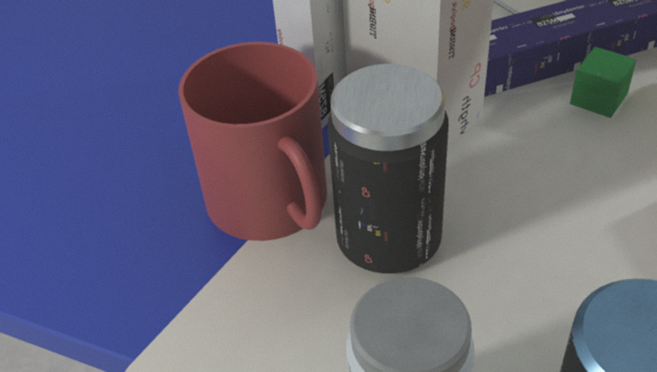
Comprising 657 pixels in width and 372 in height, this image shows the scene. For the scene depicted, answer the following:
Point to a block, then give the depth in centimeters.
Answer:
(602, 81), 61.7 centimeters

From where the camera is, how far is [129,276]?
0.548m

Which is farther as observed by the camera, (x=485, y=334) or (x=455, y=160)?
(x=455, y=160)

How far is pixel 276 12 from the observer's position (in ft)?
1.926

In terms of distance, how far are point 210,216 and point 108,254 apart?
0.251 ft

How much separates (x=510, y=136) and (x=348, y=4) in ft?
0.541

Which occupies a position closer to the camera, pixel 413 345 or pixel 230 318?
pixel 413 345

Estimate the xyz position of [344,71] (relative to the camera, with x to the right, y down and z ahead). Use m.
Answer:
(0.013, -0.092, 0.641)

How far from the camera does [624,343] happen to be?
359mm

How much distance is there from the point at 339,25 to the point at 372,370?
31.7cm

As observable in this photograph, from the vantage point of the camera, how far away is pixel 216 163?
1.702 ft

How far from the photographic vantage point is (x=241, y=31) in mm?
754

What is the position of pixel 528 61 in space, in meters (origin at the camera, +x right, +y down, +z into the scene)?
(0.164, -0.102, 0.652)

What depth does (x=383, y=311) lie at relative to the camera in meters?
0.383

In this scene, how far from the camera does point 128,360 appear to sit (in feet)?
1.643

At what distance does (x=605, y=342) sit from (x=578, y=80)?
1.047ft

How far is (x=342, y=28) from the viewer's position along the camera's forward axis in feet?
2.008

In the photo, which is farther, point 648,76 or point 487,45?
point 648,76
